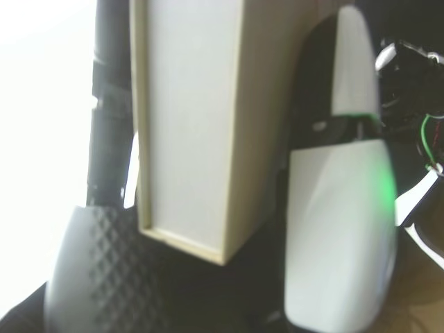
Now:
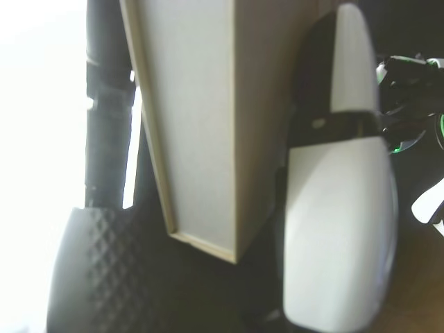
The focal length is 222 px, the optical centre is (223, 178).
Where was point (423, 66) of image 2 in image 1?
[425, 59]
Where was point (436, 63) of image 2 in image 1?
[435, 58]
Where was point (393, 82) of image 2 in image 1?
[397, 68]
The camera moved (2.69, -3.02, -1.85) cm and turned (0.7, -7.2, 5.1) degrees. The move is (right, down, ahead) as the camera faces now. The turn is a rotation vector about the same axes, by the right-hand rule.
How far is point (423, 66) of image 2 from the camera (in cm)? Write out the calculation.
Match in image 1: (425, 59)
Lens distortion: too large to triangulate
Depth by eye ≈ 22.4 cm
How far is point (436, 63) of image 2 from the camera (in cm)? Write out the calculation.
Match in image 1: (435, 58)
Lens distortion: too large to triangulate
Depth by eye ≈ 22.7 cm
